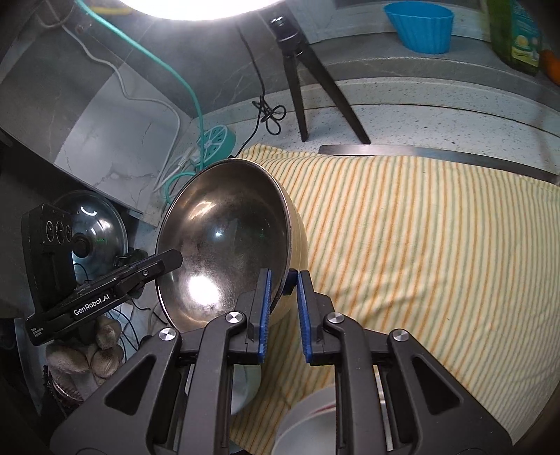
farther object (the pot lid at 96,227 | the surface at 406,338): The pot lid at 96,227
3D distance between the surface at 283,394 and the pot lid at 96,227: 624 mm
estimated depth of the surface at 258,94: 387 mm
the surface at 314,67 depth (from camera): 203 mm
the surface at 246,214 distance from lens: 181 mm
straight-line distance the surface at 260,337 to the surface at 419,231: 184 mm
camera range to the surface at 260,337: 72 mm
